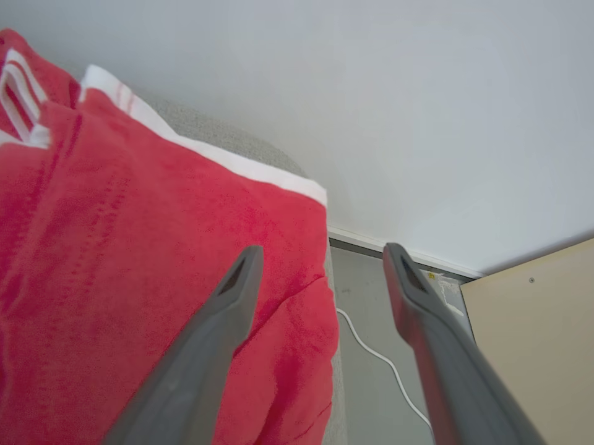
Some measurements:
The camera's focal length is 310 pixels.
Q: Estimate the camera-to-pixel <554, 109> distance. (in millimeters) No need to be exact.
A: 364 millimetres.
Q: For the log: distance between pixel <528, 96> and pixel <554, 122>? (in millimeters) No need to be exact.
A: 71 millimetres.
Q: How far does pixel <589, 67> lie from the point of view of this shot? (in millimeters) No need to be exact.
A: 318 millimetres.
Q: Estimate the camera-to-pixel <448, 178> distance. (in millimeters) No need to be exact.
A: 472 millimetres.
